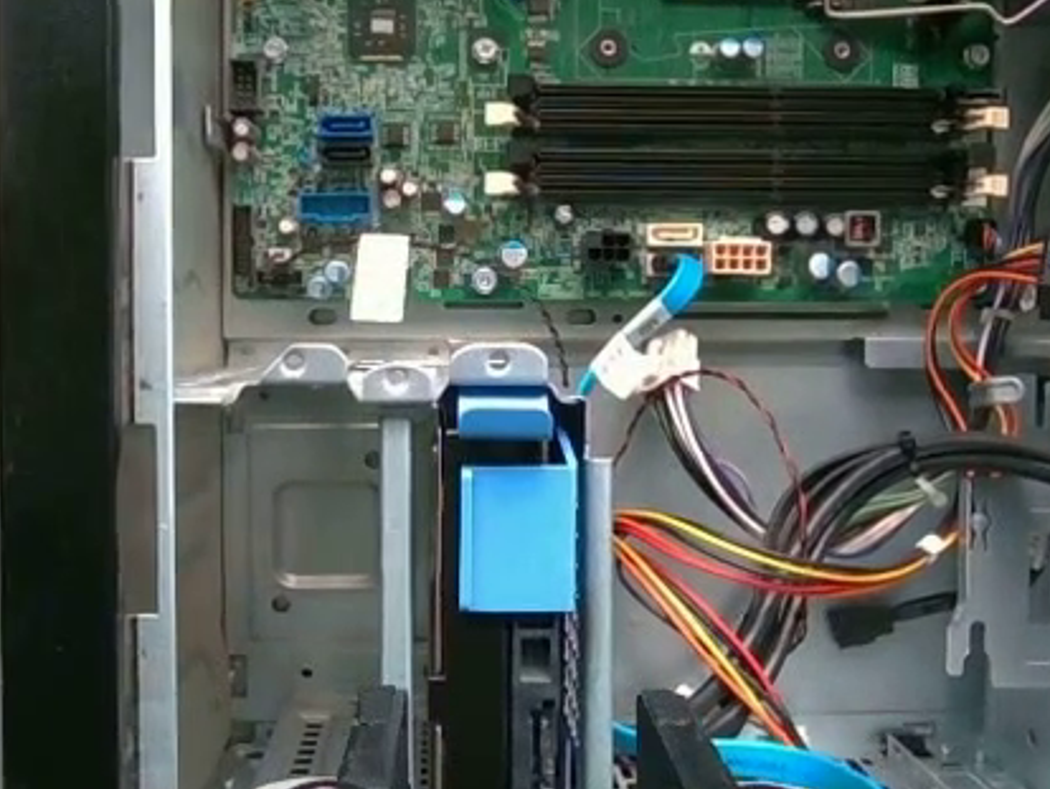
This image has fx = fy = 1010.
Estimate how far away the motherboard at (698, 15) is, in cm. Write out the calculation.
True span ≈ 24.1 cm
Edge pixels: (232, 15), (995, 15)
Span in the image = 995 - 232 = 763 px
Depth = focal length × true span / span in the image = 1010 × 24.1 / 763 = 31.9 cm
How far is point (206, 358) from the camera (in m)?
0.289
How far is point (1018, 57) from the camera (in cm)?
32.8
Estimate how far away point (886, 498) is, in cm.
31.3
